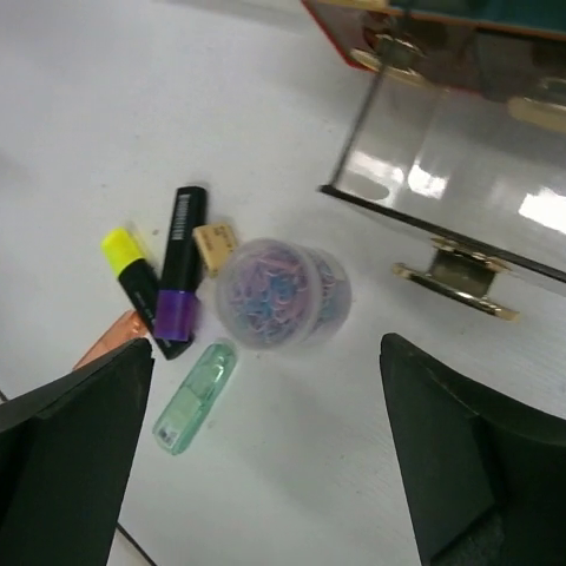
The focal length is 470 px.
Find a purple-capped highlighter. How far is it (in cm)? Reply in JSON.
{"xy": [181, 274], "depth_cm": 30.8}
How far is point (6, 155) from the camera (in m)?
0.437
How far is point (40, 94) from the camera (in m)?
0.417
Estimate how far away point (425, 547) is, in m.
0.105
